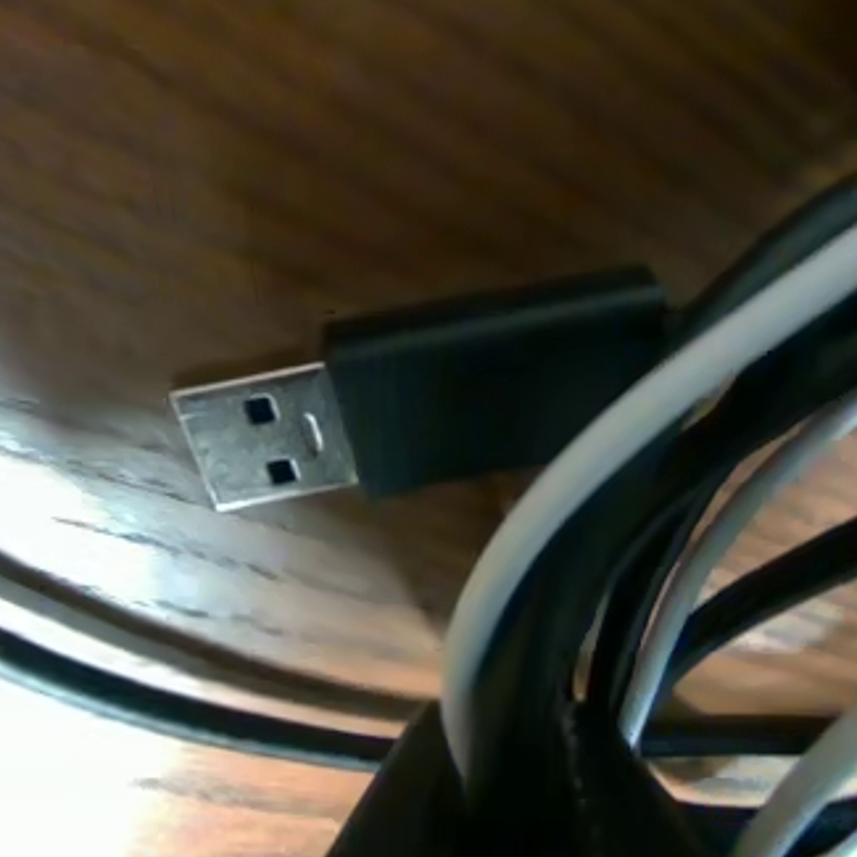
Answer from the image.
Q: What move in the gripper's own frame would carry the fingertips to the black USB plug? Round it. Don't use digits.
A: Left by one centimetre, then up by four centimetres, then forward by zero centimetres.
